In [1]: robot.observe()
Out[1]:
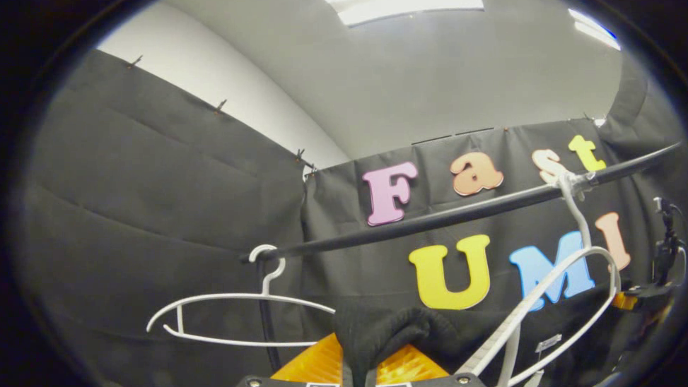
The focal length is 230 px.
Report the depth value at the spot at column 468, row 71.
167.2 cm
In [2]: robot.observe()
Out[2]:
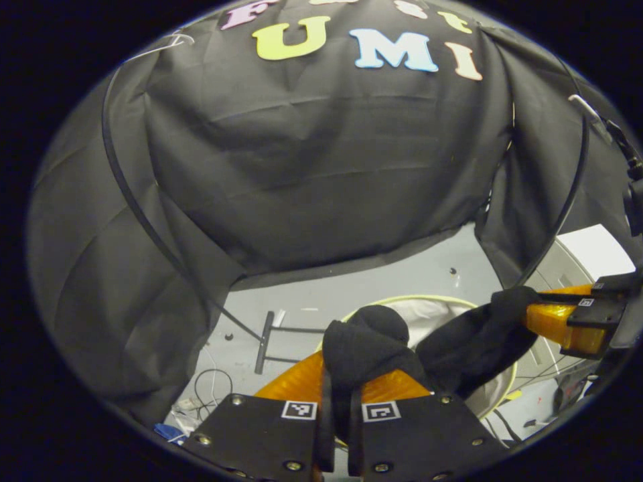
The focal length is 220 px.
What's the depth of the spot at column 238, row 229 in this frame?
97.6 cm
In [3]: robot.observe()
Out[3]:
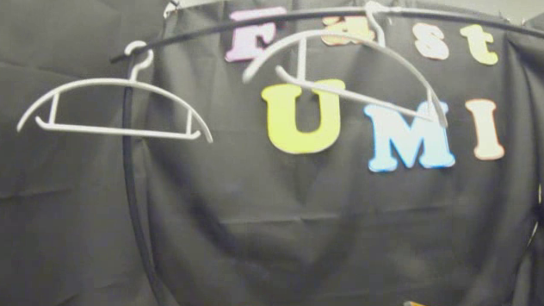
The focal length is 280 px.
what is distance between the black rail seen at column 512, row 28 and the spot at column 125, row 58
74.8 cm
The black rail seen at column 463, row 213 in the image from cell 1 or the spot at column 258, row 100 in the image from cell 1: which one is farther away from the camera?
the spot at column 258, row 100 in the image from cell 1
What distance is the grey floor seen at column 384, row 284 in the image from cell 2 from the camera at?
102.1 cm
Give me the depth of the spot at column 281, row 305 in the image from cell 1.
84.5 cm
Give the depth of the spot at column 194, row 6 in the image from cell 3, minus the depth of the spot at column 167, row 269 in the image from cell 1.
77.0 cm
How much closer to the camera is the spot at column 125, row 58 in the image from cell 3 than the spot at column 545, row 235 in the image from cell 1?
15.3 cm
